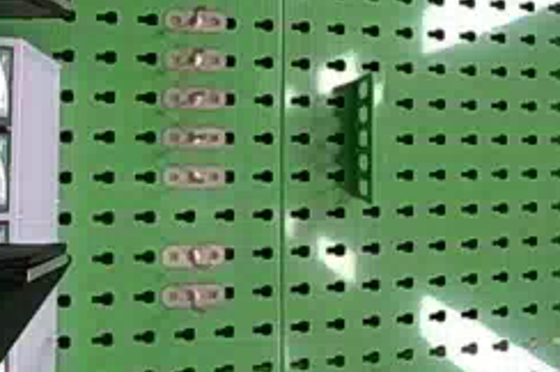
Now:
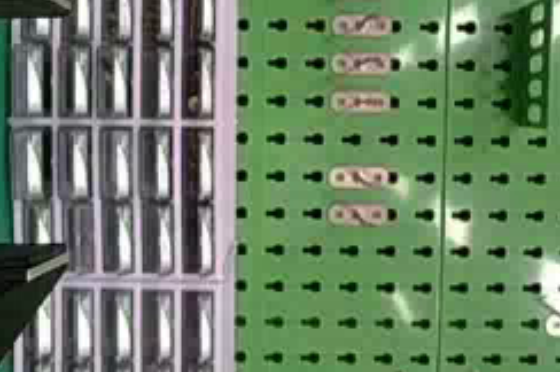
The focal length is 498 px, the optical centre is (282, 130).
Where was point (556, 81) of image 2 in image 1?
[379, 157]
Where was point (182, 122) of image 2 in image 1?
out of view
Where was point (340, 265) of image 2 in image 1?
[176, 351]
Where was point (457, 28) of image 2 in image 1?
[292, 101]
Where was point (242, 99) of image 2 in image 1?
[65, 176]
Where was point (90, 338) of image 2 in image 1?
out of view
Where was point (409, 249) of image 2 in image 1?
[248, 328]
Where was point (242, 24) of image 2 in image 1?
[65, 95]
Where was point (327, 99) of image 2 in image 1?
[159, 175]
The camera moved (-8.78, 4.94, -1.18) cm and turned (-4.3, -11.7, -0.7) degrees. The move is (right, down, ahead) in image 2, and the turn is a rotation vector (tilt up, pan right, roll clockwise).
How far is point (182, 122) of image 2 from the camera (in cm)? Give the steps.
Same point in image 1: out of view, so can't triangulate
Estimated depth ≈ 52.7 cm
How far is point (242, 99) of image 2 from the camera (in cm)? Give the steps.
Same point in image 1: (65, 176)
Lens distortion: small
Corrected for the turn = (65, 176) rotated by (4.3, 11.7, 0.7) degrees = (178, 135)
Disparity in x = 178 - 242 = -64 px
Pixels from centre = 178 - 282 = -104 px
Depth = (focal length · move right - pixels from centre · move ahead) / disparity = (498 · (-8.78) - (-104) · (-1.18)) / (-64) = (-4372.44 - 122.72) / (-64) = -4495.16 / (-64) = 70.2 cm
